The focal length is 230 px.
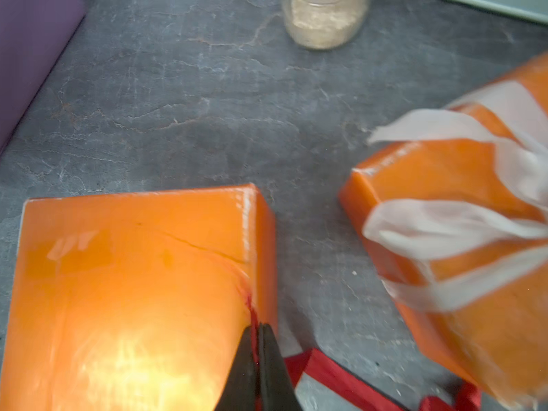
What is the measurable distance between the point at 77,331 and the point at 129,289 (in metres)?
0.03

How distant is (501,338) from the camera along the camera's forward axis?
0.392 ft

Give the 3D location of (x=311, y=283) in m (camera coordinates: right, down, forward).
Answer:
(0.032, 0.064, 0.206)

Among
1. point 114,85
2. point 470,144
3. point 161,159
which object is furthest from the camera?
point 114,85

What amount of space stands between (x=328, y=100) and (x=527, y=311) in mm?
193

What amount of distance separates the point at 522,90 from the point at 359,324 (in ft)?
0.57

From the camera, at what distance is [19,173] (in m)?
0.25

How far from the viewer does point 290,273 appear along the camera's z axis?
0.21m

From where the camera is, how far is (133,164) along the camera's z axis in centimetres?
23.9

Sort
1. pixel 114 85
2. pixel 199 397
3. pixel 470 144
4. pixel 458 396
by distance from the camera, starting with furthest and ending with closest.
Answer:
pixel 114 85
pixel 458 396
pixel 470 144
pixel 199 397

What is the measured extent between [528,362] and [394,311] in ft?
0.28

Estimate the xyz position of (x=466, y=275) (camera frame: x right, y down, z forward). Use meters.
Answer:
(0.096, 0.033, 0.123)

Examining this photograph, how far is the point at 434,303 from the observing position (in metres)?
0.13

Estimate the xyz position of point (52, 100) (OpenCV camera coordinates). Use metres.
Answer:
(-0.276, -0.122, 0.264)

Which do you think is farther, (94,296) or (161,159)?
(161,159)

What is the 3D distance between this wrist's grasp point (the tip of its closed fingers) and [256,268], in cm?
2.6

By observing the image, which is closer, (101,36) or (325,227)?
(325,227)

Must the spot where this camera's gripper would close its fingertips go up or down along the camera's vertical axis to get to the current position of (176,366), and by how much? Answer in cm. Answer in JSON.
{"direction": "down", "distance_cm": 1.8}

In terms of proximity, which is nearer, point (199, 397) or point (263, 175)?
point (199, 397)

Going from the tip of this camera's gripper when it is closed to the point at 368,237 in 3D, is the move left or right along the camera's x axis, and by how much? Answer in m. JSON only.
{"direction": "right", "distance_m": 0.060}

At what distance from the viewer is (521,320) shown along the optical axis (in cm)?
12.0

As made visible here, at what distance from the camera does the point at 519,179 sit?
0.408 feet

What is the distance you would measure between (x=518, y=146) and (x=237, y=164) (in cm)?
19.1

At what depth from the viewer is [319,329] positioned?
200 mm

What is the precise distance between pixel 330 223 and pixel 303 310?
75mm

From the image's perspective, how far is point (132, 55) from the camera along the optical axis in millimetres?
260

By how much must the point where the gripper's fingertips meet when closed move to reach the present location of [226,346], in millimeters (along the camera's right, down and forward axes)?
(-14, 8, 6)
